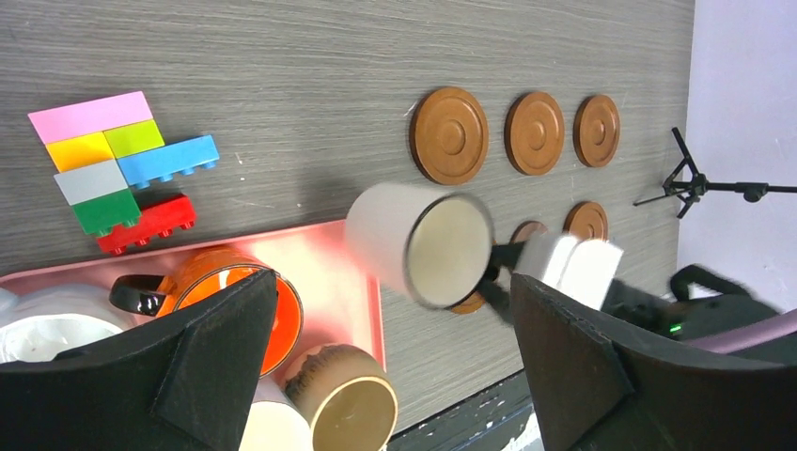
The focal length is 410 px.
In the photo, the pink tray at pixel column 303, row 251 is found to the left of the gripper.
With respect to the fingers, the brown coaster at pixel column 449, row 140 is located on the right.
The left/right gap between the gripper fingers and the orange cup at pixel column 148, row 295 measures 15 centimeters left.
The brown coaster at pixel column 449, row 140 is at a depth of 46 centimeters.
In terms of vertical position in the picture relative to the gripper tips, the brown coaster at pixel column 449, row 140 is further up.
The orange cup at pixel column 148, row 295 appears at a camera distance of 25 centimeters.
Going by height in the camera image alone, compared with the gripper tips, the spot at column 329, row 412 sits lower.
